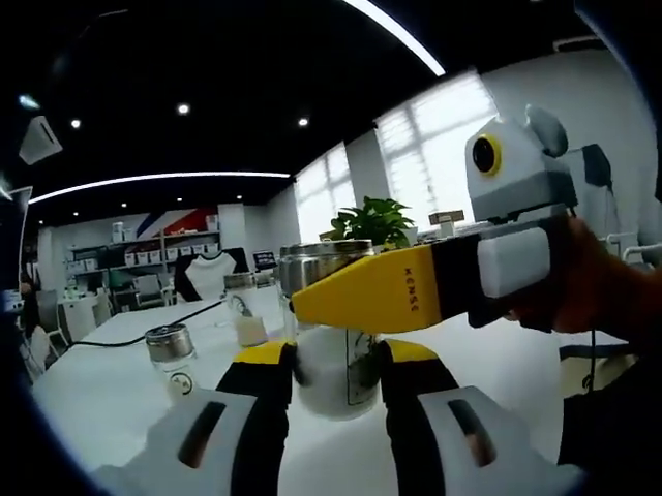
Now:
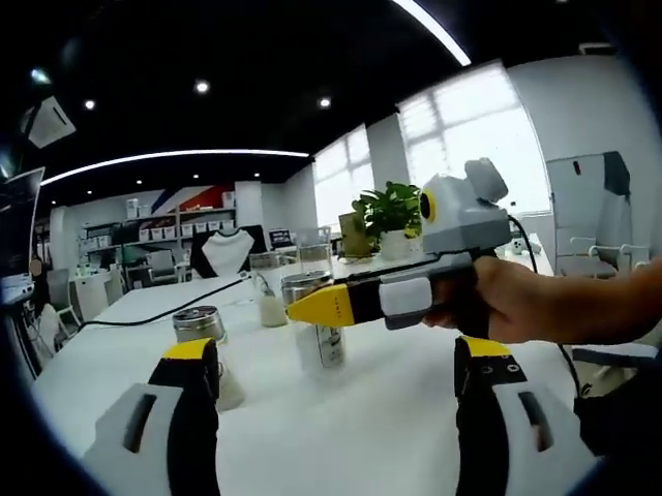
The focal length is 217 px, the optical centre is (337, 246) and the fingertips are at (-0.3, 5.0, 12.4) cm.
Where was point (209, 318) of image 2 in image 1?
[176, 334]
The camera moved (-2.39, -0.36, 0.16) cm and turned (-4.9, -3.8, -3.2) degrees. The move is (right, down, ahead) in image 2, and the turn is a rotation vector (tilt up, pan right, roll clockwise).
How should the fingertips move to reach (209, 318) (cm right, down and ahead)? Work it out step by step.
Same point in image 1: (176, 334)
Lens distortion: too large to triangulate
Depth by eye: about 13.9 cm
Right of the camera: about -9.9 cm
Down from the camera: about 5.6 cm
From the fingertips = (right, down, depth) - fingertips = (-9.9, 5.6, 13.9) - (-0.3, 5.0, 12.4) = (-9.6, 0.6, 1.5) cm
Is that point where the fingertips would close? no
